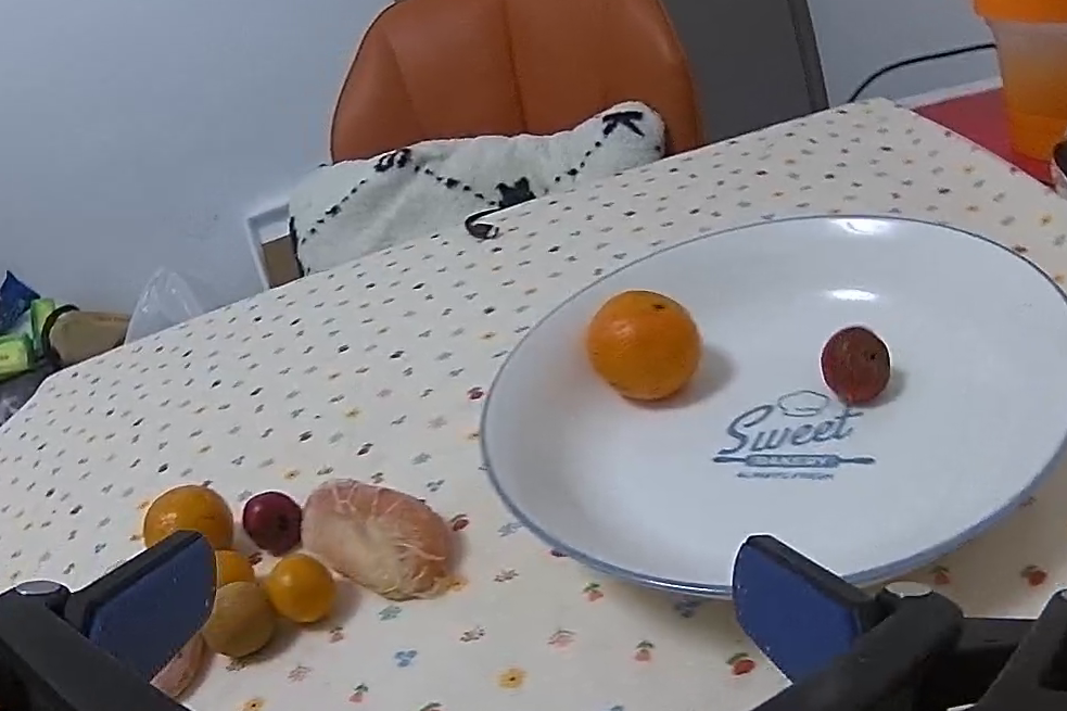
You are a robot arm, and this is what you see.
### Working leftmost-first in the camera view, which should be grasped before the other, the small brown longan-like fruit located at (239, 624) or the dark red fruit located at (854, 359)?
the small brown longan-like fruit

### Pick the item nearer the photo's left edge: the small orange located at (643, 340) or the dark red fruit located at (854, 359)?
the small orange

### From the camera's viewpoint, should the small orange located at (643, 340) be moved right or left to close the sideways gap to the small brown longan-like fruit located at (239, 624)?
left

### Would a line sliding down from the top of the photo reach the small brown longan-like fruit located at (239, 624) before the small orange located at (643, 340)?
no

